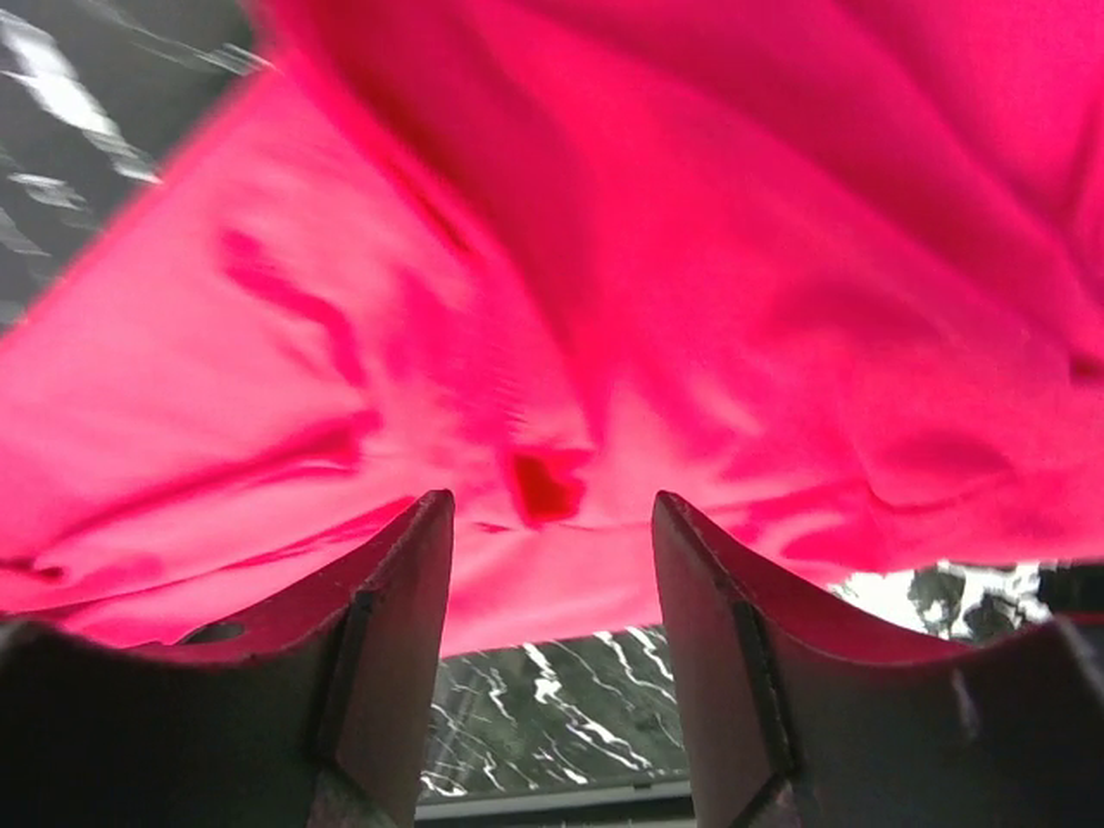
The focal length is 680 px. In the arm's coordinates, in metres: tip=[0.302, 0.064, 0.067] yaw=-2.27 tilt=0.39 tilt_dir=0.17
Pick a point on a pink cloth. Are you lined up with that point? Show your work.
Pink cloth: at (549, 259)
Spot straight below the gripper: (595, 412)
Offset right in the picture ≈ -0.013 m
Offset up in the picture ≈ 0.040 m
Picture right, in the arm's axes = (cos(yaw), sin(yaw)) = (cos(-2.27), sin(-2.27)) = (-0.644, -0.765)
Picture up, in the arm's axes = (-sin(yaw), cos(yaw)) = (0.765, -0.644)
Move = offset right · picture right + offset up · picture up = -0.013 · (-0.644, -0.765) + 0.040 · (0.765, -0.644) = (0.039, -0.016) m
Target = tip + move = (0.302, 0.064) + (0.039, -0.016) = (0.341, 0.048) m
Length of the move = √(0.039² + (-0.016)²) = 0.042 m
Lined up (within 0.02 m)? 0.042 ≥ 0.02, so no
